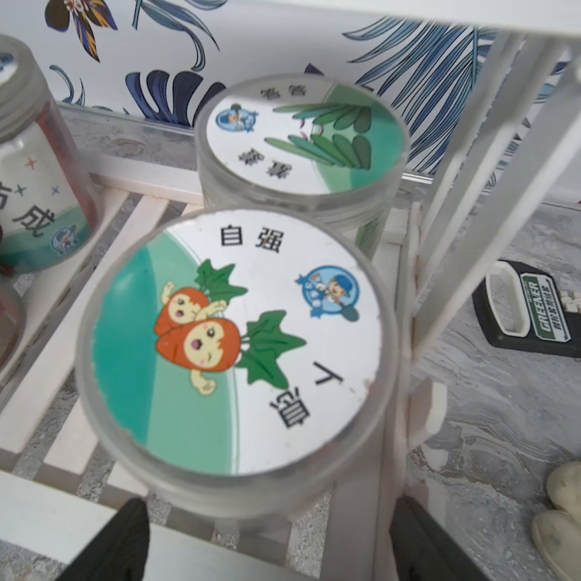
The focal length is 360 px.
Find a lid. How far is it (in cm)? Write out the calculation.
Position in the image: (238, 354)
Endpoints: (141, 477), (332, 232)
Span in the image = sqrt((332 - 141)^2 + (477 - 232)^2) = 311 px
Real span: about 8.5 cm
Depth = focal length * real span / span in the image = 360 * 8.5 / 311 = 9.8 cm
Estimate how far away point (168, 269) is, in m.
0.113
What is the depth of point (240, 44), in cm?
44.7
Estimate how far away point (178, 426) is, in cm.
8.4
